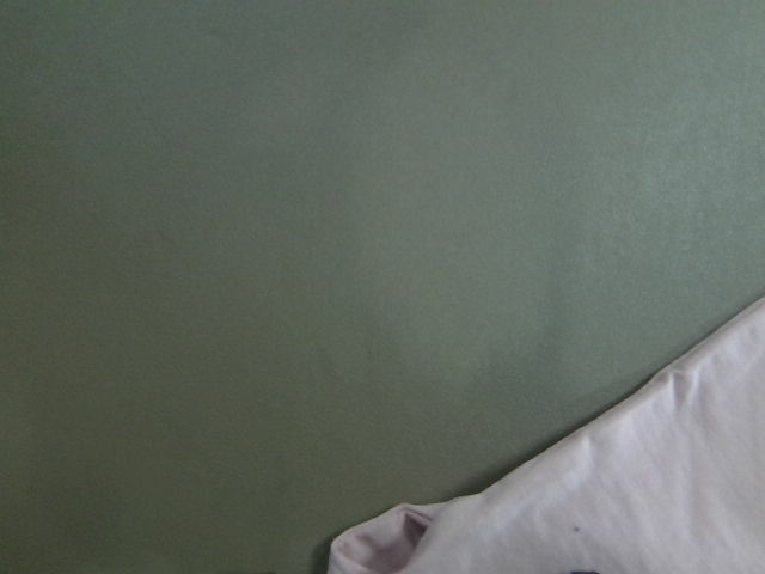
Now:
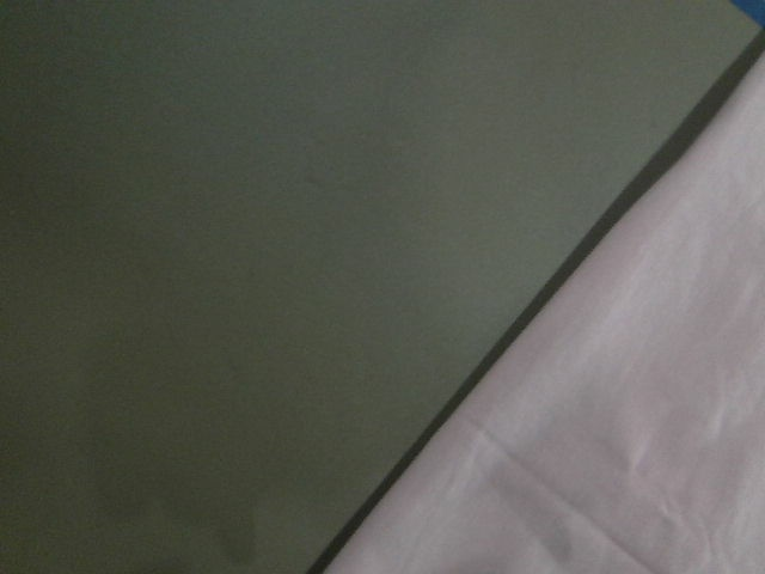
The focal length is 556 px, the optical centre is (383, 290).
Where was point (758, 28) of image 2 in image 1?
out of view
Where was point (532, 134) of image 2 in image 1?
out of view
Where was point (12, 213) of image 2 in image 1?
out of view
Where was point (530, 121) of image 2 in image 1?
out of view
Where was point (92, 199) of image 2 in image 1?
out of view
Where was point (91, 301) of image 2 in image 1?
out of view
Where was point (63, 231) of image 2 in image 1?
out of view
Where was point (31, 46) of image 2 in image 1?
out of view
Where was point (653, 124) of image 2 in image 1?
out of view
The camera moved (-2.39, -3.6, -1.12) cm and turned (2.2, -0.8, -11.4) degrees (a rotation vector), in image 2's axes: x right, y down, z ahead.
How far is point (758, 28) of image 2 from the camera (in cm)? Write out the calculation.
Match in image 1: out of view, so can't triangulate
Estimated depth ≈ 20.8 cm
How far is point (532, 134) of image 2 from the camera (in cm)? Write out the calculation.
Match in image 1: out of view, so can't triangulate
Estimated depth ≈ 19.5 cm
